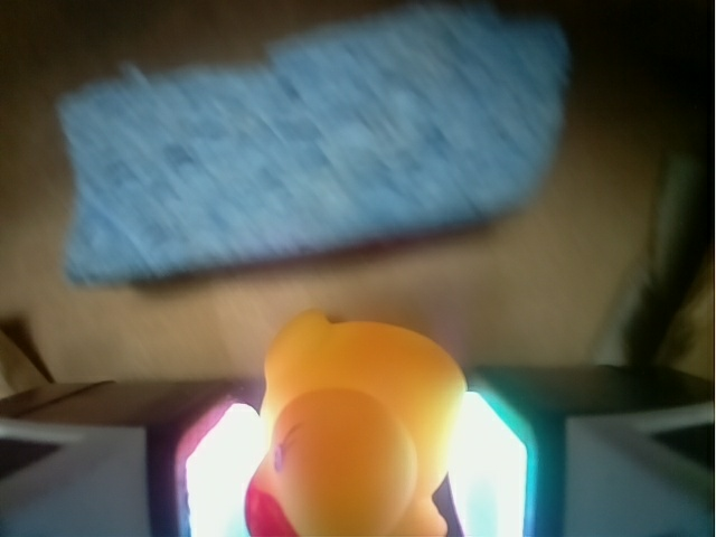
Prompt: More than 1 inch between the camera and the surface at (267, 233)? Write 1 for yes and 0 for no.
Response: 1

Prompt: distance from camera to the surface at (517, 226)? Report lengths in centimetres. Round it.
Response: I'd say 7 centimetres.

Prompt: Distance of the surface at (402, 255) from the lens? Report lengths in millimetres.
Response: The depth is 66 millimetres.

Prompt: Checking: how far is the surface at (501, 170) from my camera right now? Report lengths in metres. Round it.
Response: Somewhere near 0.07 metres.

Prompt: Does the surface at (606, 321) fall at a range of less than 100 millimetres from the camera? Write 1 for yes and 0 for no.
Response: 1

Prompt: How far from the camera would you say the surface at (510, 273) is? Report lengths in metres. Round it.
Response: Roughly 0.06 metres from the viewpoint.

